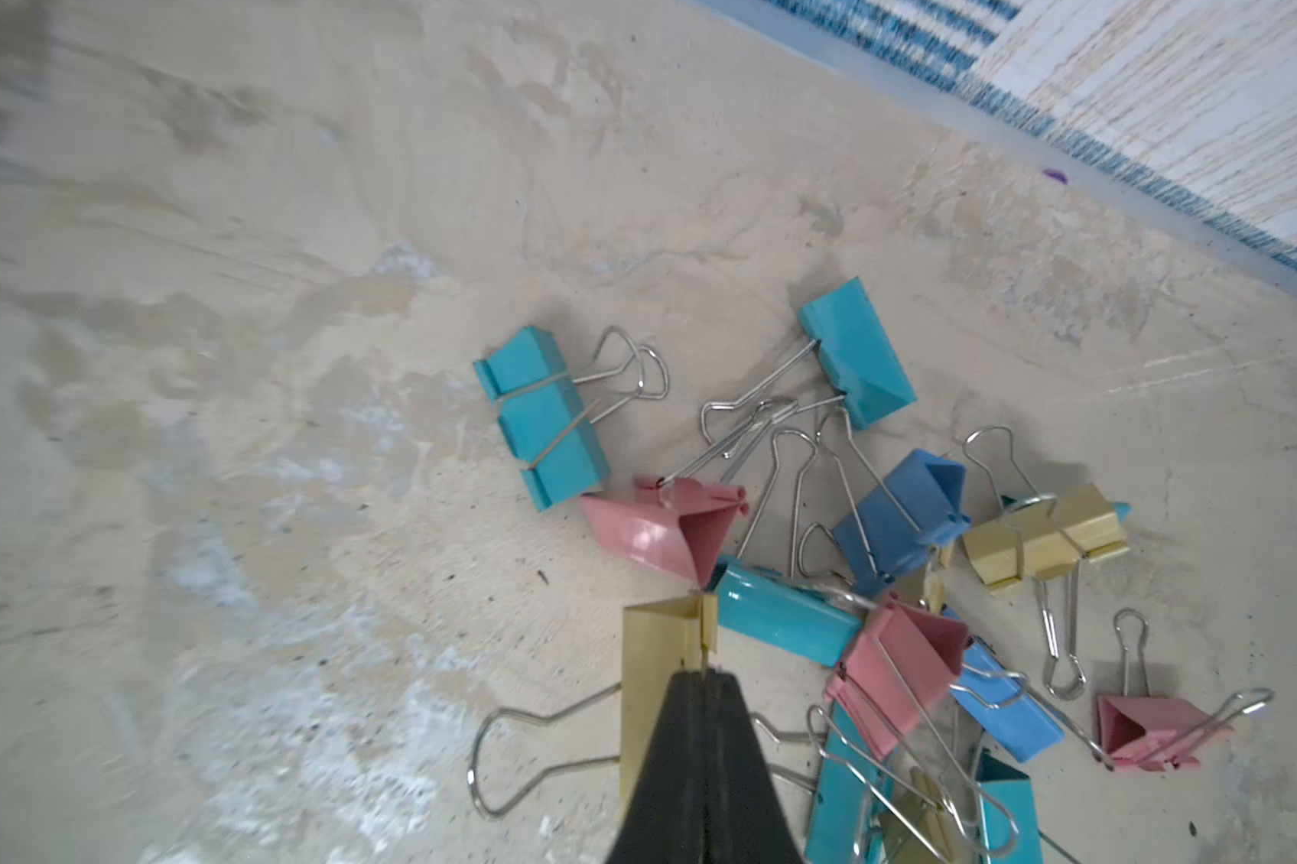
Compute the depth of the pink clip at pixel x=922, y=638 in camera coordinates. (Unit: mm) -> 152 mm
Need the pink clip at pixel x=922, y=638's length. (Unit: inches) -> 1.8 in
